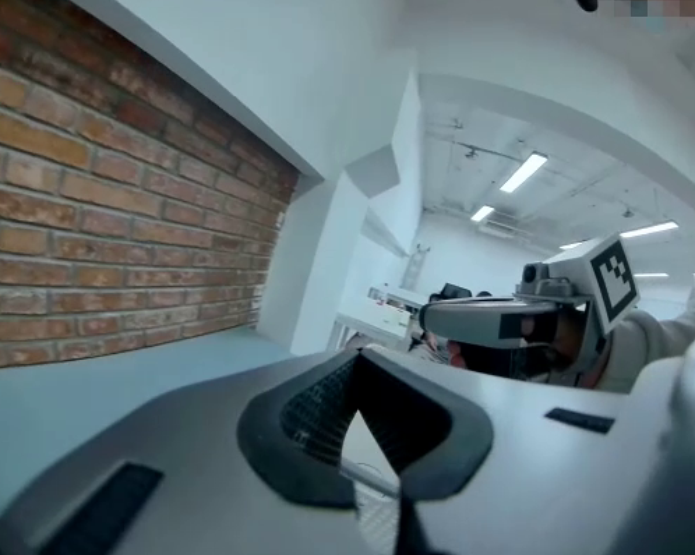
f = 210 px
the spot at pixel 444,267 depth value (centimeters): 484
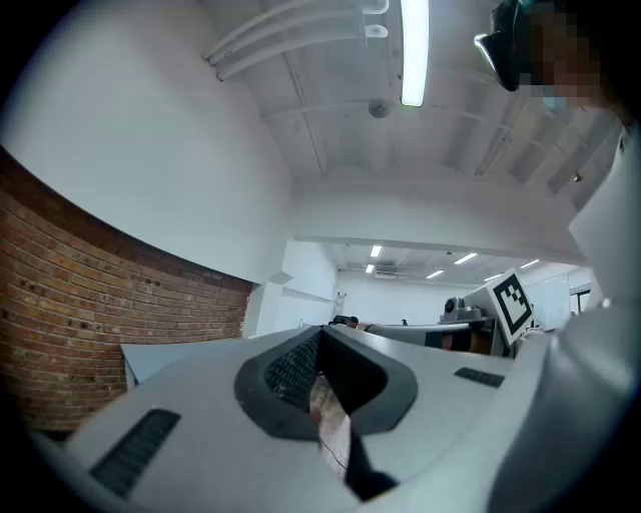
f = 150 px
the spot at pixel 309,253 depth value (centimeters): 331
